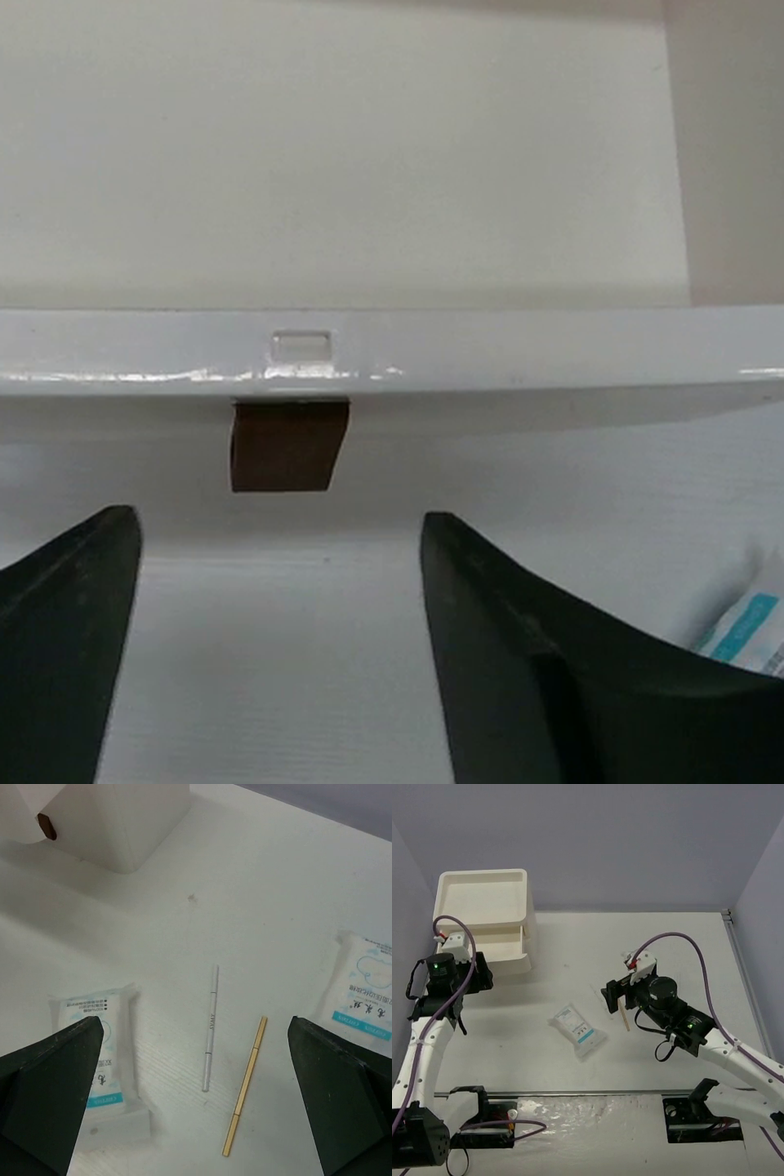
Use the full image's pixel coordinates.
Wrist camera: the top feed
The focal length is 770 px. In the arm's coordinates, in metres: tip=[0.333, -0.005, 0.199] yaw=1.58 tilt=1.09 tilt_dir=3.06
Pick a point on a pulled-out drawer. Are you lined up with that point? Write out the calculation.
Pulled-out drawer: at (85, 337)
Where the gripper would land if lowered straight down: (227, 561)
Offset right in the image ≈ -0.035 m
Offset up in the image ≈ 0.023 m
Image right, in the arm's axes = (cos(yaw), sin(yaw)) = (cos(1.58), sin(1.58)) = (-0.009, 1.000)
Image up, in the arm's axes = (-sin(yaw), cos(yaw)) = (-1.000, -0.009)
Move = offset right × image right + offset up × image up = -0.035 × (-0.009, 1.000) + 0.023 × (-1.000, -0.009) = (-0.023, -0.035) m
New position = tip + move = (0.333, -0.005) + (-0.023, -0.035) = (0.310, -0.040) m
Distance to move = √((-0.023)² + (-0.035)²) = 0.042 m
Lined up (within 0.02 m)? 0.042 ≥ 0.02, so no
